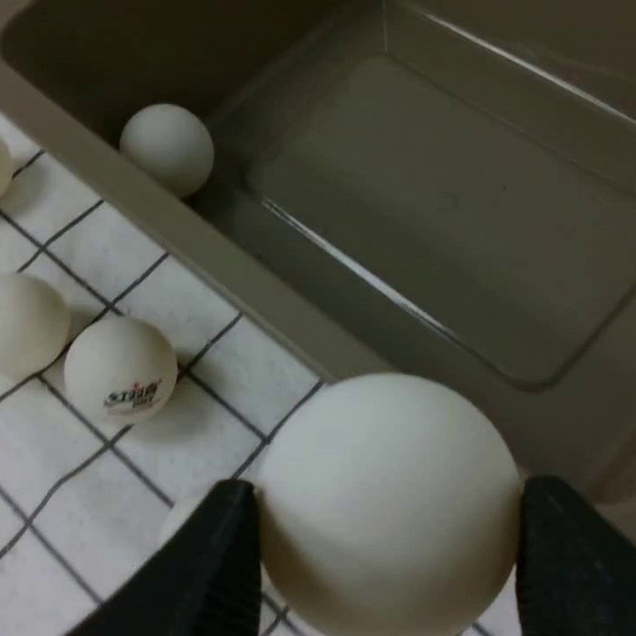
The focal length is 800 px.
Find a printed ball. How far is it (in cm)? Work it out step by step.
Pixel: (118, 372)
Opposite edges: (64, 363), (175, 377)
Apparent size = √((175 − 64)² + (377 − 363)²) = 112 px
True size ≈ 4.0 cm
Distance = focal length × true size / apparent size = 800 × 4.0 / 112 = 28.6 cm
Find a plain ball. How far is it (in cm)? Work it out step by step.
Pixel: (165, 138)
Opposite edges: (135, 115), (208, 174)
Apparent size = √((208 − 135)² + (174 − 115)²) = 94 px
True size ≈ 3.9 cm
Distance = focal length × true size / apparent size = 800 × 3.9 / 94 = 33.2 cm
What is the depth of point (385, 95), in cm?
39.1
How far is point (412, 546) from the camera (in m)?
0.103
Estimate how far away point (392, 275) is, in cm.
33.6
